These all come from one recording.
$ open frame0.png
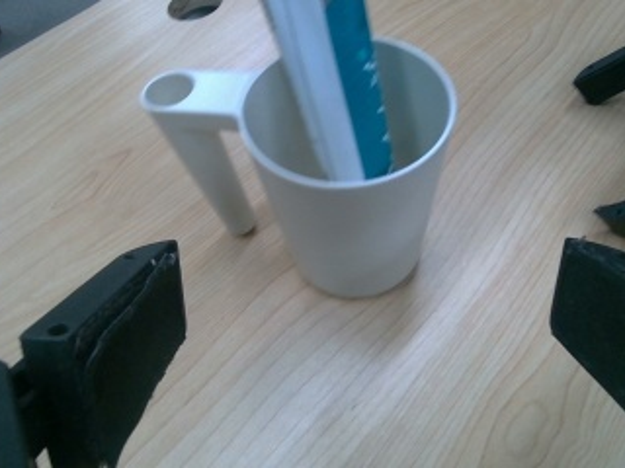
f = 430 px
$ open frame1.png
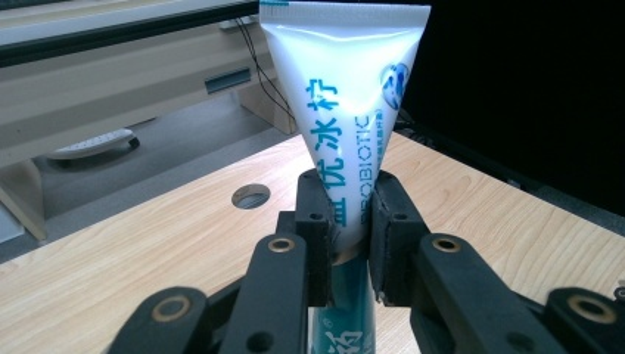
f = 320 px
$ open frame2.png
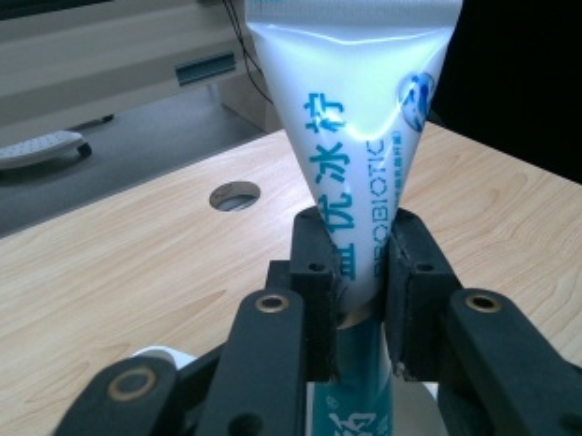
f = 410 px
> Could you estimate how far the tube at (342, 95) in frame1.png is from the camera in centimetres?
8.2 centimeters, roughly.
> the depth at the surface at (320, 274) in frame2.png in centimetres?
Roughly 7.7 centimeters from the viewpoint.
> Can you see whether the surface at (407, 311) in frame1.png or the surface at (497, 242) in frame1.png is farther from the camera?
The farther one is the surface at (497, 242) in frame1.png.
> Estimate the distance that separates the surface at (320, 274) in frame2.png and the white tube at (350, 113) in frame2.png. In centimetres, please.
It comes to 3.2 centimeters.
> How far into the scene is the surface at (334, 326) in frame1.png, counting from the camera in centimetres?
It's 9.7 centimeters away.
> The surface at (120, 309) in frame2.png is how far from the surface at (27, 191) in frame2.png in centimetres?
roughly 155.9 centimeters
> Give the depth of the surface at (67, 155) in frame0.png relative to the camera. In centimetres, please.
Approximately 29.4 centimeters.
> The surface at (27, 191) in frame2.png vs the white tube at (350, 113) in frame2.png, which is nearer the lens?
The white tube at (350, 113) in frame2.png is nearer.
